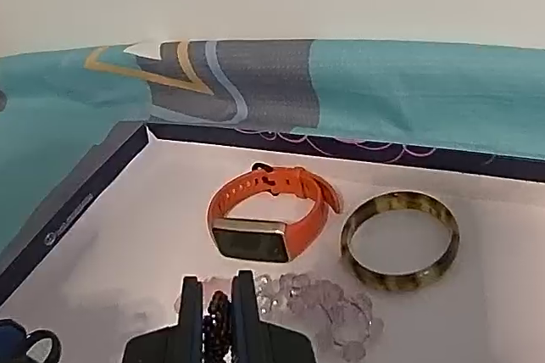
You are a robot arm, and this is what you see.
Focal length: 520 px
Input: What gripper opening do I need for the orange watch?
(A) 3.2 centimeters (B) 6.8 centimeters (C) 14.4 centimeters
Output: B
Input: What's the distance to the orange watch from the camera position?
(A) 17.7 centimeters (B) 26.4 centimeters (C) 39.6 centimeters
Output: B
